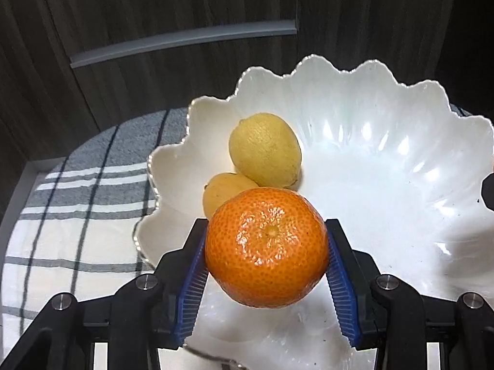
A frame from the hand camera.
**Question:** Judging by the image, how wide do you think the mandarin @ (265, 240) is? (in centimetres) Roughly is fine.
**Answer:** 4

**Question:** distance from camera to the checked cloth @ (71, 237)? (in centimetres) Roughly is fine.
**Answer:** 23

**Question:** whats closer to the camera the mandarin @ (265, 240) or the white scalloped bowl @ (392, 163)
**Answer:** mandarin

